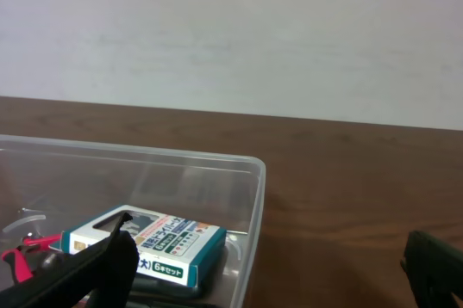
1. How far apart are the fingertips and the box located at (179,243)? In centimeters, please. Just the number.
19
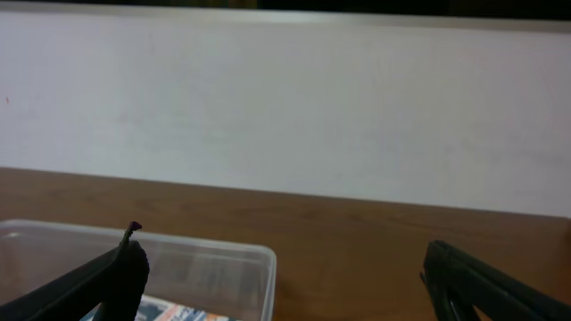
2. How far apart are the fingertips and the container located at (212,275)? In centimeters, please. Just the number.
25
